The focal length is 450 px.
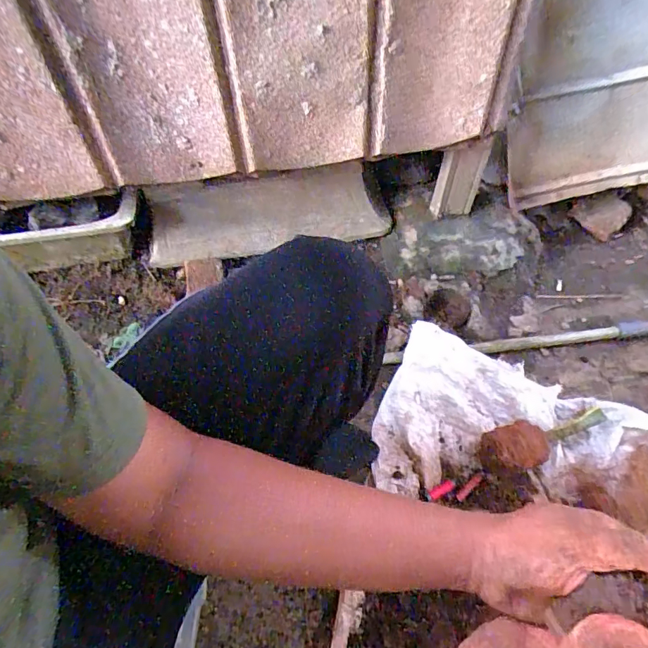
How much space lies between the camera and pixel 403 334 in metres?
0.84

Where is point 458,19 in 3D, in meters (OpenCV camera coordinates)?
(0.170, -0.384, 0.566)

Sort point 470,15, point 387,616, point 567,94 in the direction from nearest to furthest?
point 470,15 → point 387,616 → point 567,94

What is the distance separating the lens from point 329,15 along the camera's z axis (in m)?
0.55

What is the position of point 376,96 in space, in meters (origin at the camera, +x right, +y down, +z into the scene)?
(0.071, -0.307, 0.604)

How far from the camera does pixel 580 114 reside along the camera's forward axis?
2.497ft

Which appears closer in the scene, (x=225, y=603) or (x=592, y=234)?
(x=225, y=603)

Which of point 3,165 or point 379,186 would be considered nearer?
point 3,165

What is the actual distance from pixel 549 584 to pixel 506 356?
1.949ft

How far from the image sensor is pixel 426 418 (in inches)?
31.10

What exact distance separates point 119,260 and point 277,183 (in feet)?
1.19

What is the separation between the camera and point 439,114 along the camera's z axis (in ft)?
2.19

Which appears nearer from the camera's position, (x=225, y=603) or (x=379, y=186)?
(x=225, y=603)

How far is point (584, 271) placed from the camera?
94.2 cm

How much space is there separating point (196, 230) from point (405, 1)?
0.56 metres

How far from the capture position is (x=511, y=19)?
1.879 ft

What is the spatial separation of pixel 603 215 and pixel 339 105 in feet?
2.23

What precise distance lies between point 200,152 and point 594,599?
673mm

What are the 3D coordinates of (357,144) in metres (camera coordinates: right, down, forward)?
(0.049, -0.266, 0.663)

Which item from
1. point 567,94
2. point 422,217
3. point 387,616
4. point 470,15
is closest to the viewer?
point 470,15

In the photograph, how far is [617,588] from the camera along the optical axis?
26.9 centimetres

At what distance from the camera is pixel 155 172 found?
677mm

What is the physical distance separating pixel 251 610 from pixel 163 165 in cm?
66.3
